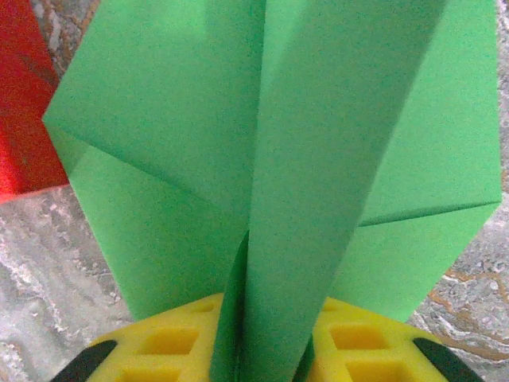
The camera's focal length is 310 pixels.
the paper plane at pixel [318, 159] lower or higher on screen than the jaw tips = higher
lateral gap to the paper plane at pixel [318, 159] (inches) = right by 0.3
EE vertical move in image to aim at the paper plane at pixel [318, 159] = up
